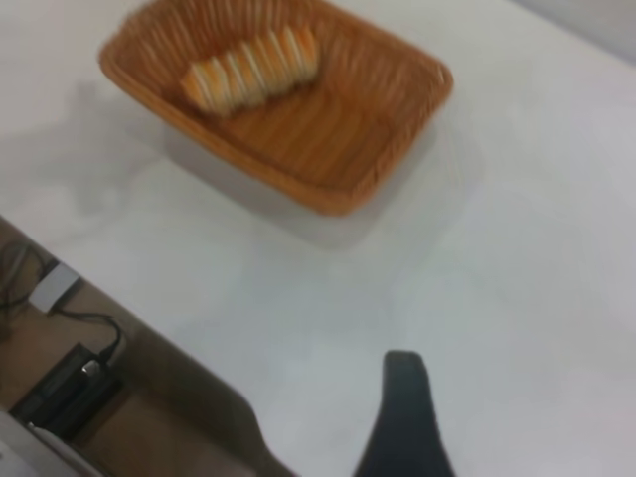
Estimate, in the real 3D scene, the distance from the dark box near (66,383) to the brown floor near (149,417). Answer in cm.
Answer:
18.5 centimetres.
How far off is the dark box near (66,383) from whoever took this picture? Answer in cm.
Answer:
126.2 centimetres.
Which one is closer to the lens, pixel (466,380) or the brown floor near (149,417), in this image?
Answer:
Pixel (466,380).
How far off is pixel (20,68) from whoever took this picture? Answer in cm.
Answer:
65.8 centimetres.
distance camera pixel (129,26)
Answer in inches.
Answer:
22.3 inches.
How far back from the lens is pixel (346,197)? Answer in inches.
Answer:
19.6 inches.
